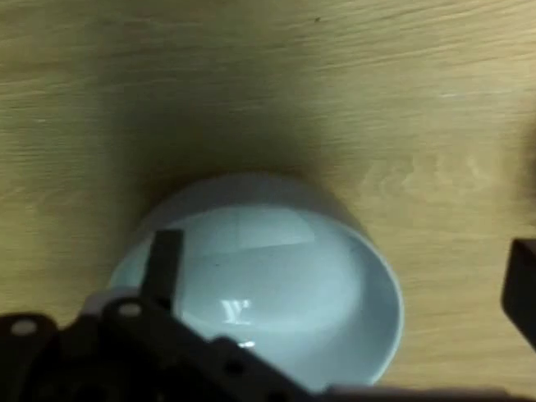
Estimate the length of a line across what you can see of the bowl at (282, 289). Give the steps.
Physical span: about 16.3 cm
Edges: (139, 224), (403, 320)
Span in pixels = sqrt((403 - 139)^2 + (320 - 224)^2) = 281 px
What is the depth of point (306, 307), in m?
0.413
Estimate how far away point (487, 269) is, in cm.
41.2
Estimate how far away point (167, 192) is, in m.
0.376
